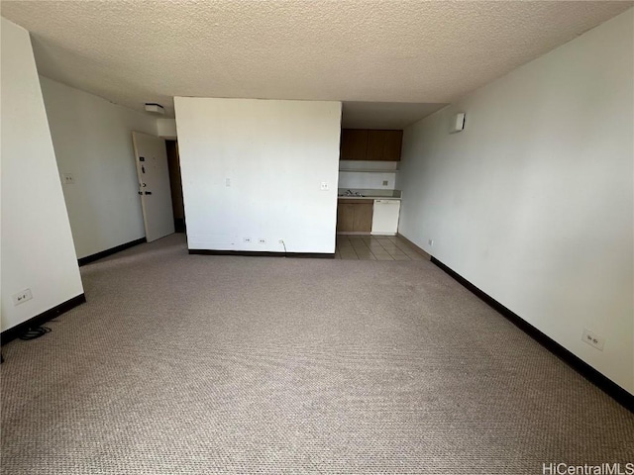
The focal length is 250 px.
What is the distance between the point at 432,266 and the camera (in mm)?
3766

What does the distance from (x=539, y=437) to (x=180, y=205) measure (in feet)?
22.1

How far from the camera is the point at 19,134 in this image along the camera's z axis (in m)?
1.89

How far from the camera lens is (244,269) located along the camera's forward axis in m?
3.51

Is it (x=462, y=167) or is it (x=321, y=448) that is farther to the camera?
(x=462, y=167)

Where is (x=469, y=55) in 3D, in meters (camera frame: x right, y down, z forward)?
(1.29, -1.55, 2.12)

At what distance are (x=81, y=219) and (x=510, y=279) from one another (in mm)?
5304

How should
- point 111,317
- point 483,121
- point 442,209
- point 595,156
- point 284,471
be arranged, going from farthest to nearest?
1. point 442,209
2. point 483,121
3. point 111,317
4. point 595,156
5. point 284,471

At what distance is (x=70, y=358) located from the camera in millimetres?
1767

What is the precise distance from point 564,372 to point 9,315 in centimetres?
410

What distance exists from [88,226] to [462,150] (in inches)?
208

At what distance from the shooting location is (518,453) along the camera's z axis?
1209 mm

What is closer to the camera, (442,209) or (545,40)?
(545,40)

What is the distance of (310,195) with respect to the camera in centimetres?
389

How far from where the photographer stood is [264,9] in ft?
5.24

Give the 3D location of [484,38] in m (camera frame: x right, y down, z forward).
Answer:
(1.24, -1.48, 1.84)

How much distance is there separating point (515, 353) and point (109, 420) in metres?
2.71

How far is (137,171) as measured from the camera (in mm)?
4430

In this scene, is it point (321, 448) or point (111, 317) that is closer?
point (321, 448)

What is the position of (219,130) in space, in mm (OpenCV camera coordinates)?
(-1428, -1573, 3643)

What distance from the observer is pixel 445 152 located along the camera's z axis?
12.1 ft

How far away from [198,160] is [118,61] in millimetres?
1453

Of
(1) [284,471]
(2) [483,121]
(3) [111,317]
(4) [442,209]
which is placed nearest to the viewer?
(1) [284,471]
